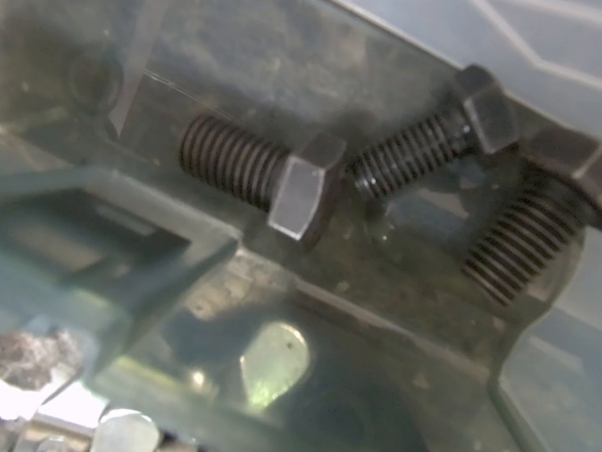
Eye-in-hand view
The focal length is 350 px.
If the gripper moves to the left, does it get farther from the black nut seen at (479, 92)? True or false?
True.
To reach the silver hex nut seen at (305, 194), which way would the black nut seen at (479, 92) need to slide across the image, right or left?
Left.
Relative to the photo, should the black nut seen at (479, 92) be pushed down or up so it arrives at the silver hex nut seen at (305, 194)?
Down.
